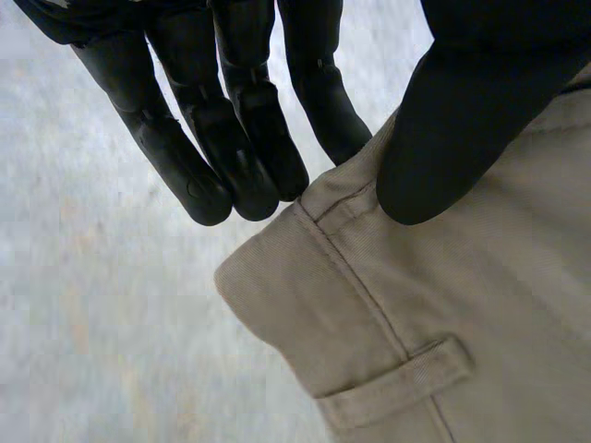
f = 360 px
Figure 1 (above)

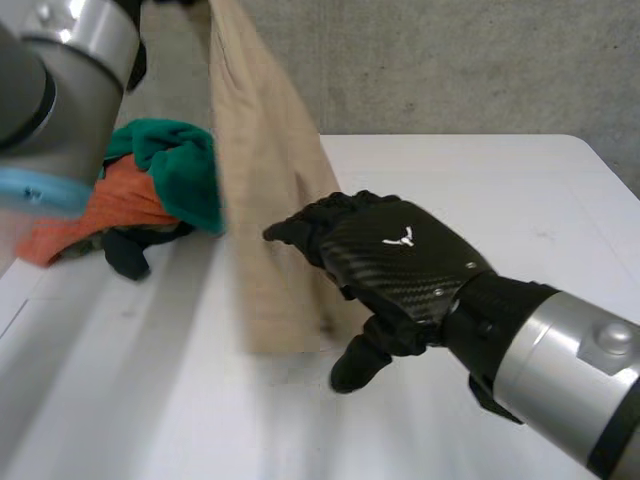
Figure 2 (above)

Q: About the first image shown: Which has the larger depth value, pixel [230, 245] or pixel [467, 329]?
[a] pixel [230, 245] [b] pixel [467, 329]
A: [a]
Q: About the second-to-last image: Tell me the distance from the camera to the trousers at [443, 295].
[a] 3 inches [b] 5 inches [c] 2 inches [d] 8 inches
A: [b]
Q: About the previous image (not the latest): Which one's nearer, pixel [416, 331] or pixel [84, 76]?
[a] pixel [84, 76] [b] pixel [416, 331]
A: [b]
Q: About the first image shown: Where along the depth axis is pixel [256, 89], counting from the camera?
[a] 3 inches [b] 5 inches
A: [b]
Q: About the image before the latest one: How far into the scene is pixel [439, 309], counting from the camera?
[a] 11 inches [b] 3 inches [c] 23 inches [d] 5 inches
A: [d]
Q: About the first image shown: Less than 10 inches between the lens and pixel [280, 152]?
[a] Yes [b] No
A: [a]
